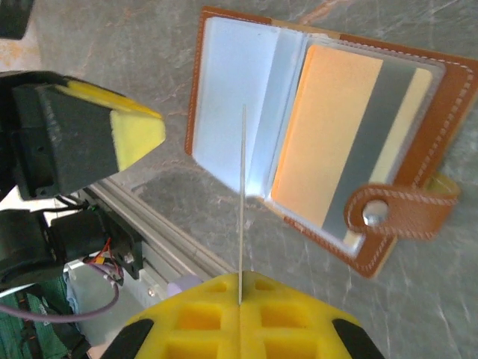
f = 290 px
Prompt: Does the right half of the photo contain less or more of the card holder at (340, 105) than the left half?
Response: More

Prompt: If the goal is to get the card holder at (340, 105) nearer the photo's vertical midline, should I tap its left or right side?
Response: Right

